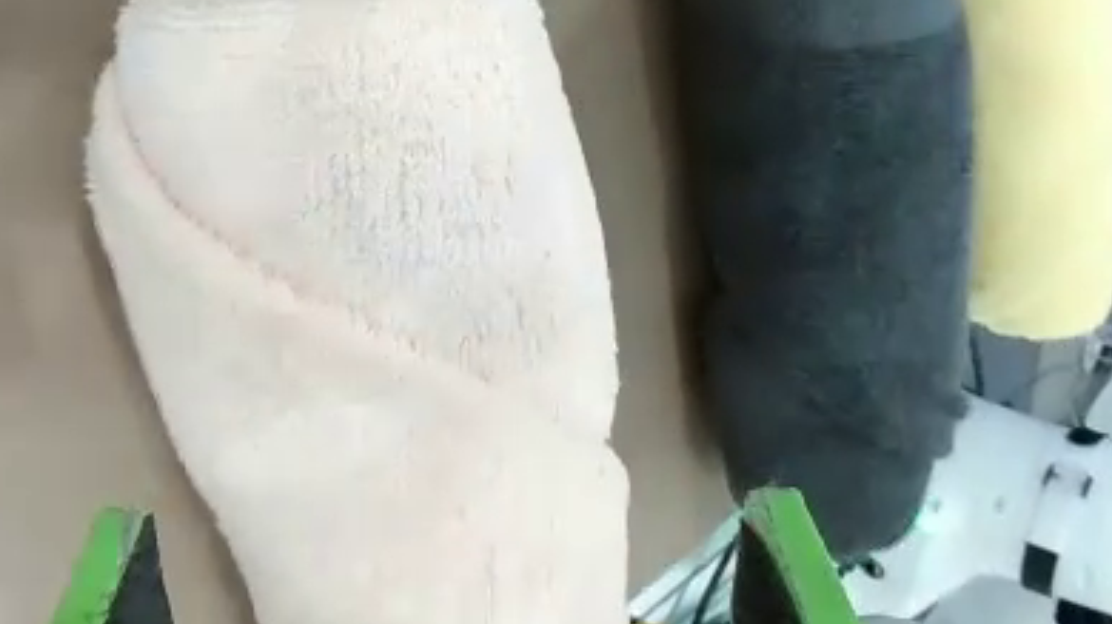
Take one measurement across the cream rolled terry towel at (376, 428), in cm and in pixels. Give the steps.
True span ≈ 7.6 cm
Edge pixels: (191, 481), (616, 360)
Span in pixels = √((616 − 191)² + (481 − 360)²) = 442 px
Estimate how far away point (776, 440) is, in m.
0.281
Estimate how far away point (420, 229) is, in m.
0.148
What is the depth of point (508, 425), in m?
0.162
